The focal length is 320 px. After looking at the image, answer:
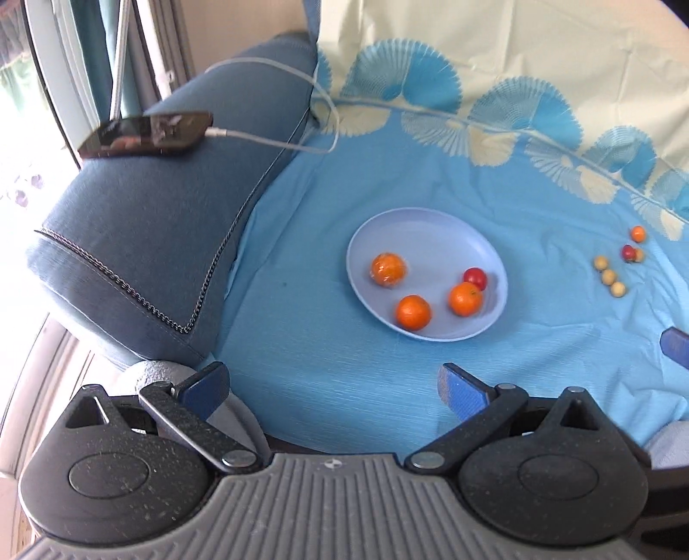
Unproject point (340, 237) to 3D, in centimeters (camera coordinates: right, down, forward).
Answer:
(0.6, -6.6, 40.9)

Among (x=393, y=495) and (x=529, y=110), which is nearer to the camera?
(x=393, y=495)

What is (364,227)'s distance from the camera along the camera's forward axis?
38.9cm

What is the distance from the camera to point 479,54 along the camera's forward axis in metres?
0.479

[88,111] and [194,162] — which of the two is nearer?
[194,162]

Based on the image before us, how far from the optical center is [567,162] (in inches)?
21.17

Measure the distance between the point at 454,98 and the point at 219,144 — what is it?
1.676 ft

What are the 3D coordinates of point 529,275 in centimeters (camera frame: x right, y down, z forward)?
(26.4, -1.8, 38.3)

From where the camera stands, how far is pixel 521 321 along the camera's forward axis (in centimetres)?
34.2

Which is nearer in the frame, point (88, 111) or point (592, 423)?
point (592, 423)

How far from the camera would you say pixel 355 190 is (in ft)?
1.528

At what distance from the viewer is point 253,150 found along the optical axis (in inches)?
15.08

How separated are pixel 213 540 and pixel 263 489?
0.016m

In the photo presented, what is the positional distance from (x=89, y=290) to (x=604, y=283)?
640mm

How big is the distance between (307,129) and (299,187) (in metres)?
0.193

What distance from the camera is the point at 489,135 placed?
56.6 cm

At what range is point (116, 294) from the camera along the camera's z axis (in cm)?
21.0
